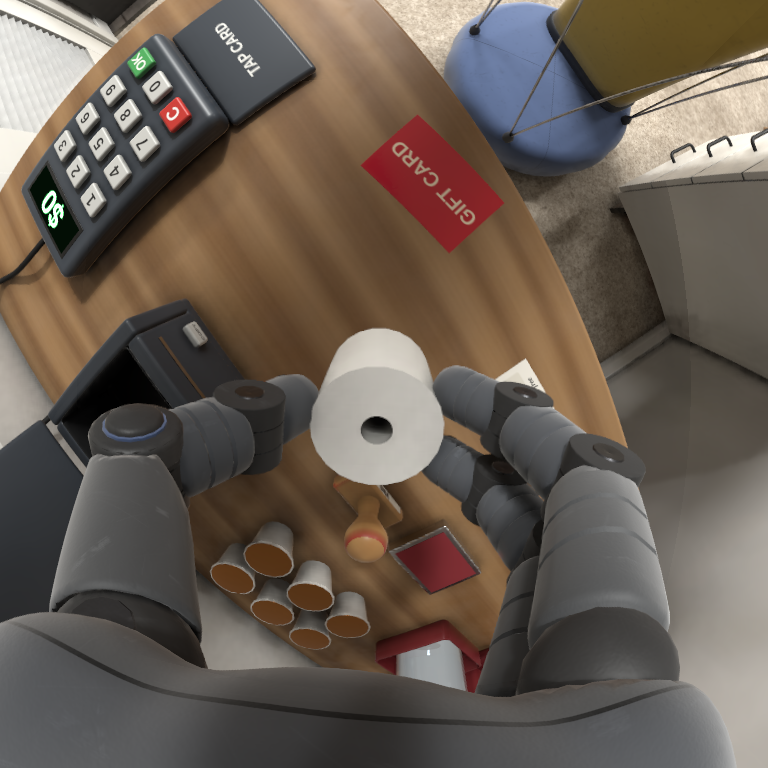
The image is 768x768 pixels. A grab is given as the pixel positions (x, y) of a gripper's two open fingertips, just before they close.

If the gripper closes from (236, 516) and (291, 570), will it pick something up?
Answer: No

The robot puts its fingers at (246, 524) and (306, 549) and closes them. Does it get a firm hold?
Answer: Yes

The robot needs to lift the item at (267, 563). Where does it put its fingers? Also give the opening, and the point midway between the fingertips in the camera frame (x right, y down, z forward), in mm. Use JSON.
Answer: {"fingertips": [[241, 526], [309, 551]], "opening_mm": 68, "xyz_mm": [-101, 145, 335]}

